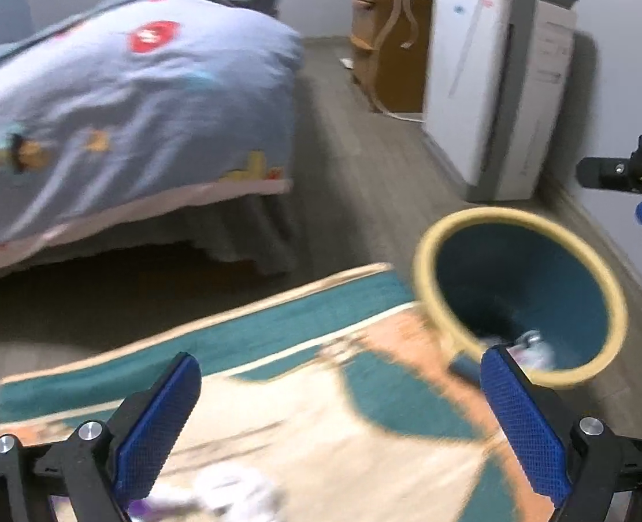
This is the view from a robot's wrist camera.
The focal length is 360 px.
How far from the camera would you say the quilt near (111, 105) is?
Approximately 15.4 inches
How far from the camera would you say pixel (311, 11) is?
Approximately 94.5 inches
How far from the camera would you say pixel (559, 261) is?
Approximately 16.0 inches
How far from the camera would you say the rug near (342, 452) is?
Approximately 10.3 inches
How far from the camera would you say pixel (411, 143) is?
Approximately 45.2 inches
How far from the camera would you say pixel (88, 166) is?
Approximately 16.7 inches
